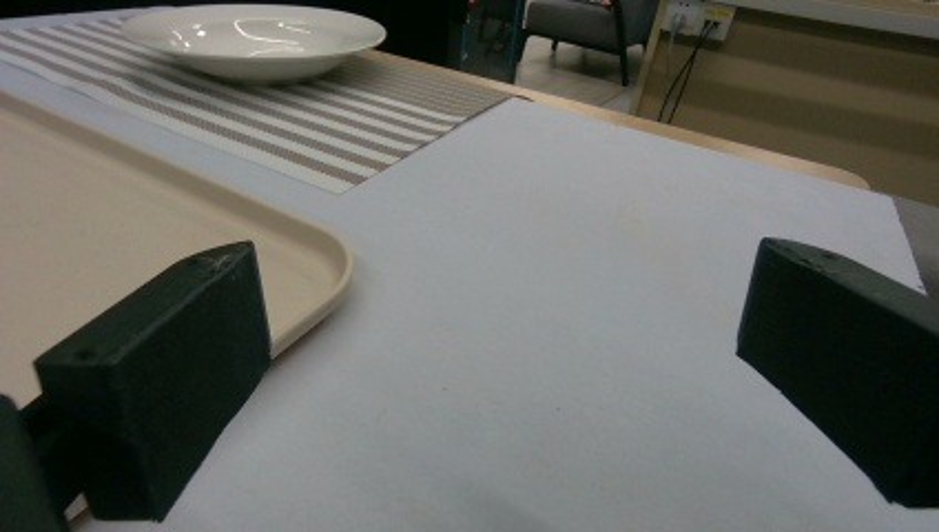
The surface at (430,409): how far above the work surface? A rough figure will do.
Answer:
Around 0 cm.
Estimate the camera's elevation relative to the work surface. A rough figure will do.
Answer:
Around 13 cm.
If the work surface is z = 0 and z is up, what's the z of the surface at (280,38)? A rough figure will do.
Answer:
Around 2 cm.
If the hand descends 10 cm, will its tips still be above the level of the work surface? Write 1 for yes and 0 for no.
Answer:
0.
